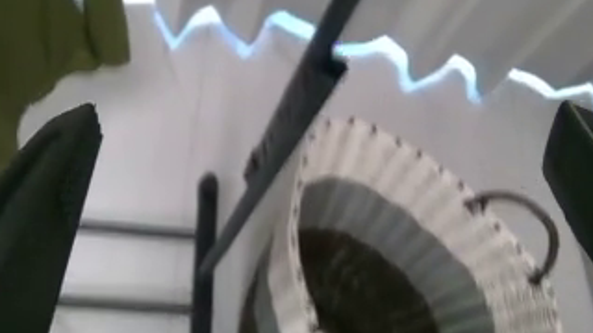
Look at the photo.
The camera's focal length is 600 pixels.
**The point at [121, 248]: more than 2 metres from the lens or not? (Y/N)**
N

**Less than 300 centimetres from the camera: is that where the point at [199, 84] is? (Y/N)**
Y

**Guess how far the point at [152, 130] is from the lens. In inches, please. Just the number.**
48.4

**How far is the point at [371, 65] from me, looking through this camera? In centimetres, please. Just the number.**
148.0

